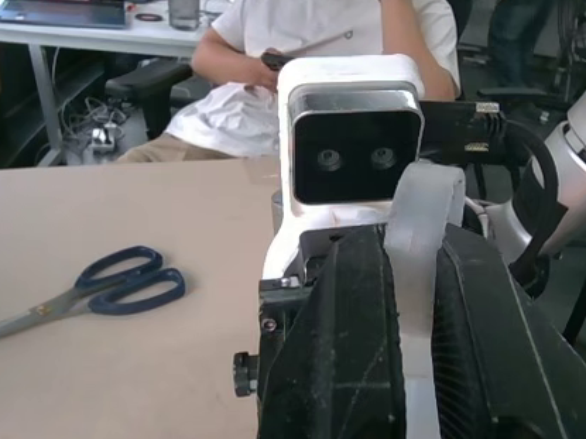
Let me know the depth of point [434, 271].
Point [434, 271] sits about 8.7 cm away.
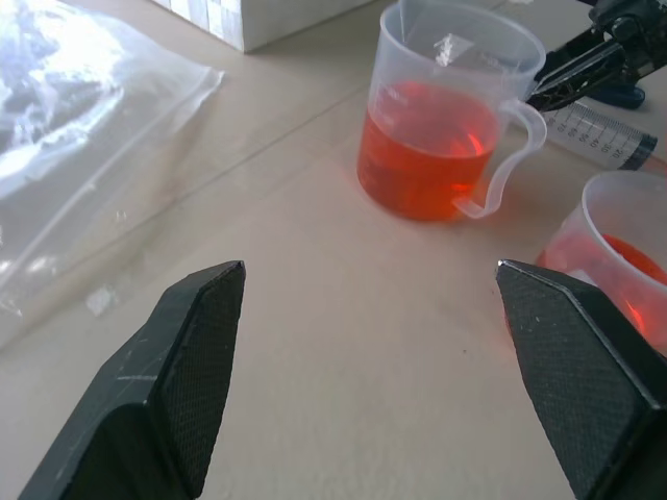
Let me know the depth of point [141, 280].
Point [141, 280] sits about 20.9 cm away.
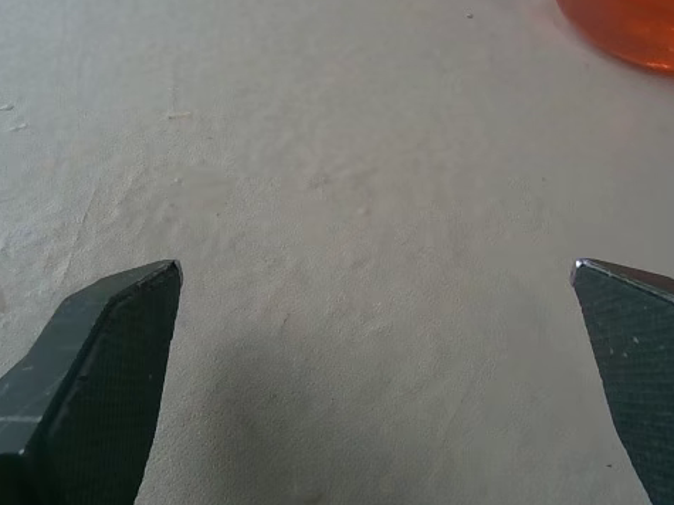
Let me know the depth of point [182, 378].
Point [182, 378] sits about 10.6 cm away.
